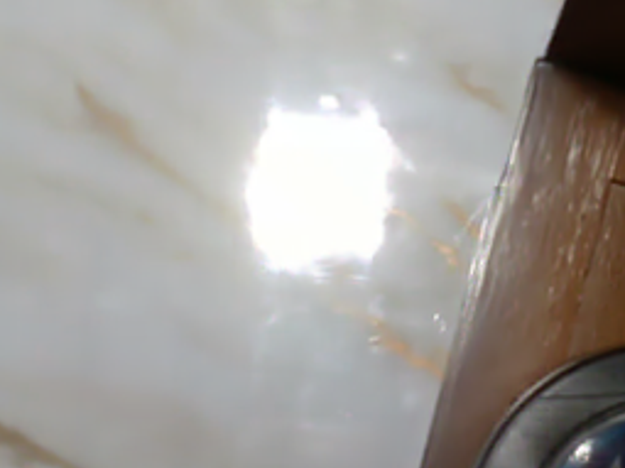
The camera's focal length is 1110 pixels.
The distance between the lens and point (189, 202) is 51.3 centimeters.
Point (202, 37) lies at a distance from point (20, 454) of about 20.2 centimeters.
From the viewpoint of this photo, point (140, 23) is 52.0 centimeters away.
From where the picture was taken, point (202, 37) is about 51.7 centimeters away.
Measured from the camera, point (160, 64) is 51.8 centimeters away.
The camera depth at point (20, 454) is 51.4 centimeters.
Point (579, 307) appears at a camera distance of 22.5 centimeters.
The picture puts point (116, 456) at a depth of 50.9 centimeters.
